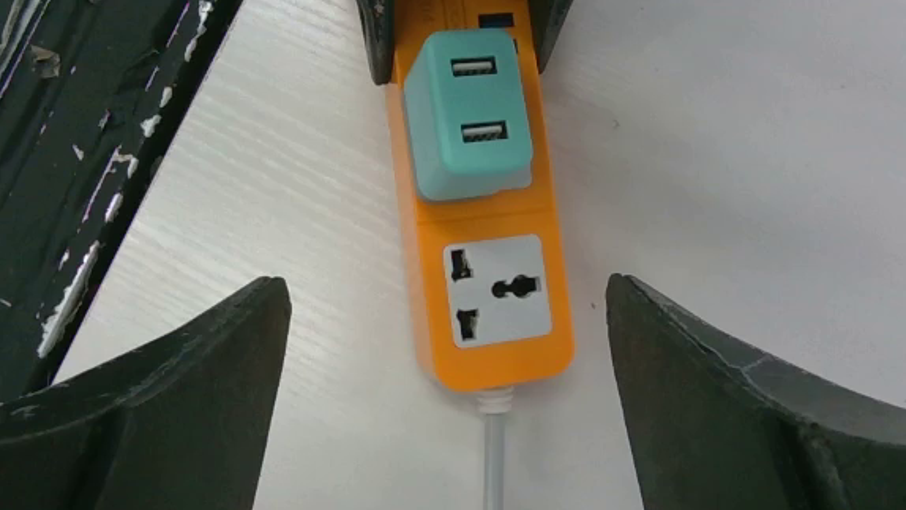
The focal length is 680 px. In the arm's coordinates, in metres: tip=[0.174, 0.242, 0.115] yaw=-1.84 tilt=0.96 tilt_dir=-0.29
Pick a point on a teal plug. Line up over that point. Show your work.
Teal plug: pixel (466, 114)
Where the gripper would land: (438, 280)
Gap right in the picture ~ 0.006 m
Gap up in the picture ~ 0.043 m
Picture right, in the arm's axes = (cos(yaw), sin(yaw)) = (cos(-1.84), sin(-1.84)) = (-0.266, -0.964)
Picture up, in the arm's axes = (-sin(yaw), cos(yaw)) = (0.964, -0.266)
Move = gap right * picture right + gap up * picture up = 0.006 * (-0.266, -0.964) + 0.043 * (0.964, -0.266) = (0.040, -0.017) m
New position = tip + move = (0.174, 0.242) + (0.040, -0.017) = (0.214, 0.225) m
Distance to move = sqrt(0.040**2 + (-0.017)**2) = 0.043 m
Lined up before moving (within 0.02 m)? 0.043 >= 0.02, so no
